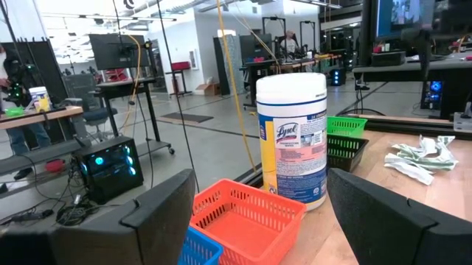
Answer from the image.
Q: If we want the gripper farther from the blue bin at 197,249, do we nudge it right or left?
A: right
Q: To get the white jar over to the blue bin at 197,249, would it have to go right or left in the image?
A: left
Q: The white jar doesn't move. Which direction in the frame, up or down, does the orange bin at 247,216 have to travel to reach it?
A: up
